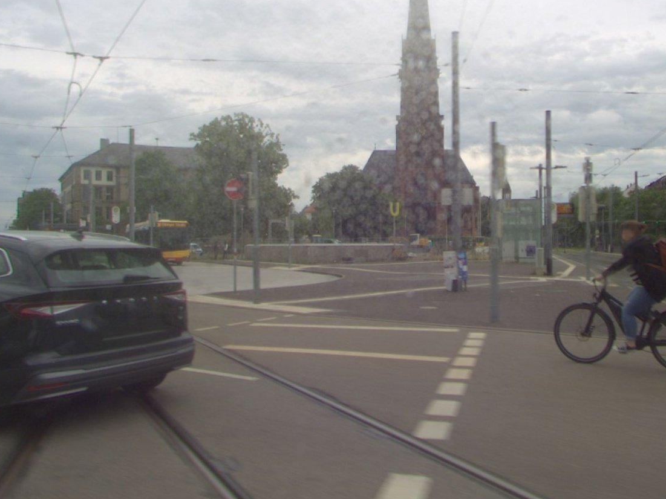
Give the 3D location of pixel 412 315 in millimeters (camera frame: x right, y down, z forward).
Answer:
(1722, 1337, 12548)

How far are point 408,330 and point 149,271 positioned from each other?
5.47 metres

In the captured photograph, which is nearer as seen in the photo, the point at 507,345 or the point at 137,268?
the point at 137,268

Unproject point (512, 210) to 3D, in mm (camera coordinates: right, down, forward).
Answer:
(12357, -2584, 39614)

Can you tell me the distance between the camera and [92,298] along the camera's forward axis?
15.8ft

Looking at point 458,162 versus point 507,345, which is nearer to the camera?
point 507,345

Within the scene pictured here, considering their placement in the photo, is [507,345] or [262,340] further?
[262,340]

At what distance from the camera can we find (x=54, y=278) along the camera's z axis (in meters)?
4.77

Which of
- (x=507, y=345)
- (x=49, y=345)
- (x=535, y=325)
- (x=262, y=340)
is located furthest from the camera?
(x=535, y=325)

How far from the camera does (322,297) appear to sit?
56.8 feet

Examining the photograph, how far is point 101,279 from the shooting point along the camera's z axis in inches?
197

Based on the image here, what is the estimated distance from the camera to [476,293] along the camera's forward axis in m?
17.6

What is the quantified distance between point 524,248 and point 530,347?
105ft

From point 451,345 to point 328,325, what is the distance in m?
2.97

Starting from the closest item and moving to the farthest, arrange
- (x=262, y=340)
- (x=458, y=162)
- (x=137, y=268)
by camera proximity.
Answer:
(x=137, y=268) → (x=262, y=340) → (x=458, y=162)

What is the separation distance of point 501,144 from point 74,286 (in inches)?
327

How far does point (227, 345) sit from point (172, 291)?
4.00 meters

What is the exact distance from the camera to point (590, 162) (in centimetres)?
2275

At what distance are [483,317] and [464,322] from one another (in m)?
0.99

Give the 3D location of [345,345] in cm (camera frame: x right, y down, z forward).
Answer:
(20, 137, 891)

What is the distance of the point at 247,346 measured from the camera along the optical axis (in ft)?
29.8

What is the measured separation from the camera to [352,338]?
956cm

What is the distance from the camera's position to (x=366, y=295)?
58.8ft
